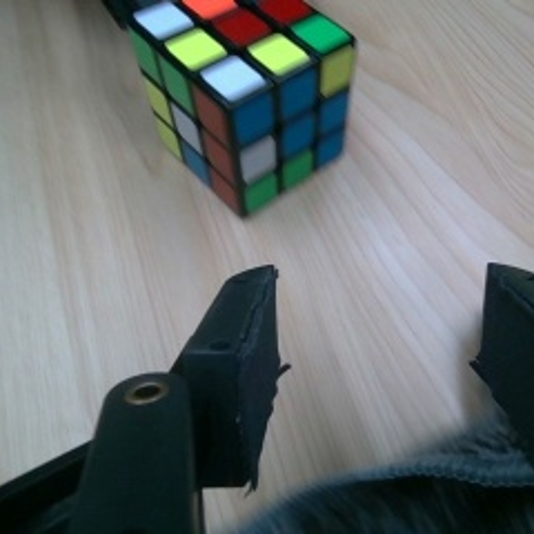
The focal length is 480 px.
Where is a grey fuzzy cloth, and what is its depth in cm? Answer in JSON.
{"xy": [466, 488], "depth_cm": 13.7}
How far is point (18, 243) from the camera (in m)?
0.176
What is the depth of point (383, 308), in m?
0.175
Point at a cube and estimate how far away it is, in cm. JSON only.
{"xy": [248, 61], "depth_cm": 15.4}
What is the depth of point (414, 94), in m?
0.235
